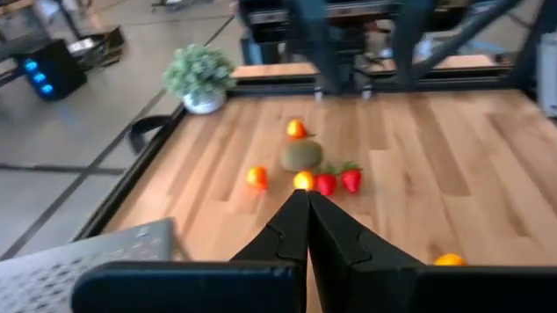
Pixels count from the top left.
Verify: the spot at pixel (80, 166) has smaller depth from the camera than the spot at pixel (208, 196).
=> no
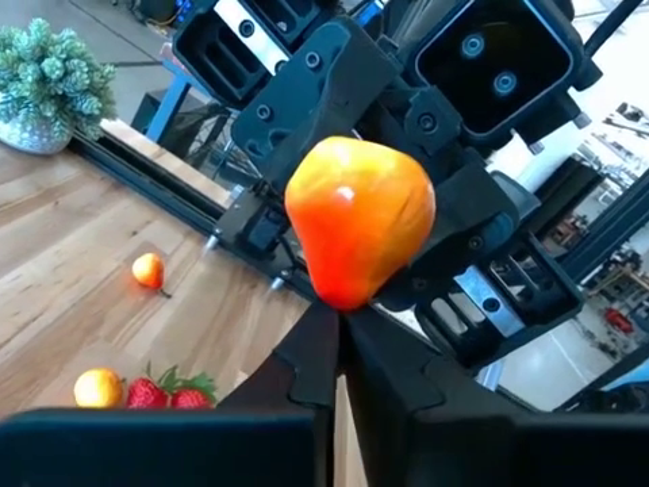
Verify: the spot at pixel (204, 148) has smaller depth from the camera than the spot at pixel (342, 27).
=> no
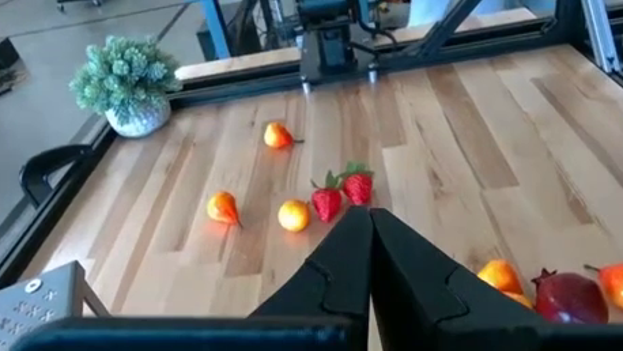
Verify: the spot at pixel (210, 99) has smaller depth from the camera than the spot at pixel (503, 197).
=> no
